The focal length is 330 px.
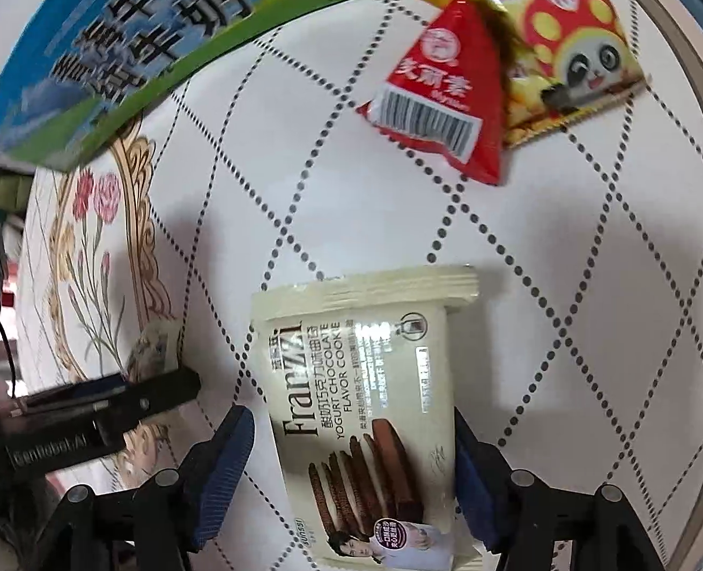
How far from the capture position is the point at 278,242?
14.5 centimetres

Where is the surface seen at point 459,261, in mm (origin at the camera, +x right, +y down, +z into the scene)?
(39, -10, 118)

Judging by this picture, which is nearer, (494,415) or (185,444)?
(494,415)

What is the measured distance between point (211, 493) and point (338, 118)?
0.15 m

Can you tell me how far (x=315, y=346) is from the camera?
94mm

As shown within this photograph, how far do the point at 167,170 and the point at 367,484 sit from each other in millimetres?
204

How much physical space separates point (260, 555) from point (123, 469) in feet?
0.50

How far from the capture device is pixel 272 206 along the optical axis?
0.483ft

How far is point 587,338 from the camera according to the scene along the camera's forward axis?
3.90 inches

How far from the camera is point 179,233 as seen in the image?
0.17 m

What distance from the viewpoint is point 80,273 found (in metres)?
0.22

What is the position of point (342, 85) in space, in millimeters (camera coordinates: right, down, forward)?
(-3, -96, 137)

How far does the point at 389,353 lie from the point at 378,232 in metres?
0.06

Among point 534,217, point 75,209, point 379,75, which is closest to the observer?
point 534,217

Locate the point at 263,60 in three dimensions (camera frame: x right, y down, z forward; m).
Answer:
(-0.049, -0.135, 0.157)

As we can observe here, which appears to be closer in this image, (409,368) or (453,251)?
(409,368)

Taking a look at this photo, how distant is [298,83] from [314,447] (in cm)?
16.4

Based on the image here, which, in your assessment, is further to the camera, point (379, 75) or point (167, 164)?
point (167, 164)

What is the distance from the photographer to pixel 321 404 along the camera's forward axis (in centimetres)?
9.3

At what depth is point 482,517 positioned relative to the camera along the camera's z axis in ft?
0.21

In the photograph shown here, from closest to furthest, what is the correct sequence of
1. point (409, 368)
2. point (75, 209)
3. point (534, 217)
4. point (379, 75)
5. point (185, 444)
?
point (409, 368) < point (534, 217) < point (379, 75) < point (185, 444) < point (75, 209)

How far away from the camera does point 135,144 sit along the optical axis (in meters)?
0.20

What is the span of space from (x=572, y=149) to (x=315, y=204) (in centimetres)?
11.0
